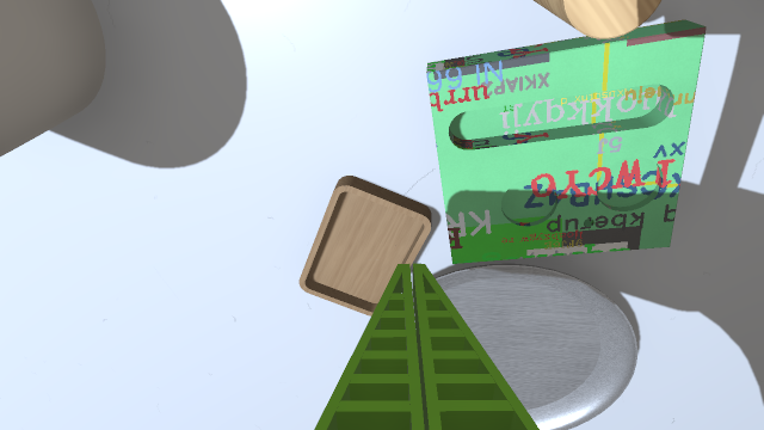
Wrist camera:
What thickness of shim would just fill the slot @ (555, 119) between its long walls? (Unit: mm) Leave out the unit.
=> 19
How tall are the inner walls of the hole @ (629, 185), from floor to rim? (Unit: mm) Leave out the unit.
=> 4
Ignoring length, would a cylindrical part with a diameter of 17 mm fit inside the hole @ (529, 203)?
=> Yes
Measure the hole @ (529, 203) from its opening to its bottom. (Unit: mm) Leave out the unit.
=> 3
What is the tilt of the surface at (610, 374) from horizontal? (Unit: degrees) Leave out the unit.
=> 25
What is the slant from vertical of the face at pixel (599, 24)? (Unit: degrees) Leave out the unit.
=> 90
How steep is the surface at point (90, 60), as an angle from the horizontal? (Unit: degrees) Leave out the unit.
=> 87
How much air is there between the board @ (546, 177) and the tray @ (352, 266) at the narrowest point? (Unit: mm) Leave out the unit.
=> 9
